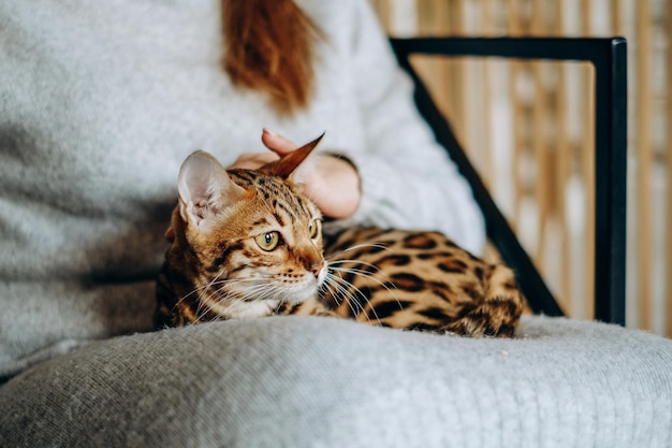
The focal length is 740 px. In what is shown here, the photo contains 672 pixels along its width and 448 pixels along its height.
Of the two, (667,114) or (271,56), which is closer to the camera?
(271,56)

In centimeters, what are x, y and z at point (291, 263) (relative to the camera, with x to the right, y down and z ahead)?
(-5, 5, 84)

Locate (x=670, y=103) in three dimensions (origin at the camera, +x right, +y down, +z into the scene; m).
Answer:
(0.73, -0.26, 1.61)

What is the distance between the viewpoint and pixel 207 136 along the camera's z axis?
102cm

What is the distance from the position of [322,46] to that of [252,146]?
226mm

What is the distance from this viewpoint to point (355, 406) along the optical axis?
557 millimetres

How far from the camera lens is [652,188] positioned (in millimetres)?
1718

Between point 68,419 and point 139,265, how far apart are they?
319 millimetres

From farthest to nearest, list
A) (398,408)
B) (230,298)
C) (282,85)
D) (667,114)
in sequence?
(667,114), (282,85), (230,298), (398,408)

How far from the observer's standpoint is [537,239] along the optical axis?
201 cm

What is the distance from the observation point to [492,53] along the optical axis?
3.63 feet

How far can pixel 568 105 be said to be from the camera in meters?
1.79

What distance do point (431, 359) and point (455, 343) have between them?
0.05 metres

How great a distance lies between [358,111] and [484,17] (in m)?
0.68

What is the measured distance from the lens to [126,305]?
0.98m

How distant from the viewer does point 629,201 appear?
1.81 meters

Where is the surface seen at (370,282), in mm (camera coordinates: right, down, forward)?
(42, 70, 899)

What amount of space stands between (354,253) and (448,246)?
0.40ft

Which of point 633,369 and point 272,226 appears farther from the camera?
point 272,226

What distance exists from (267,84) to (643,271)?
1037 millimetres

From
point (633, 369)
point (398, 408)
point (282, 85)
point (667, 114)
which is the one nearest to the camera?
point (398, 408)

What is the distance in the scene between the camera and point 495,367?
0.63 metres

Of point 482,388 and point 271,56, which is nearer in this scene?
point 482,388
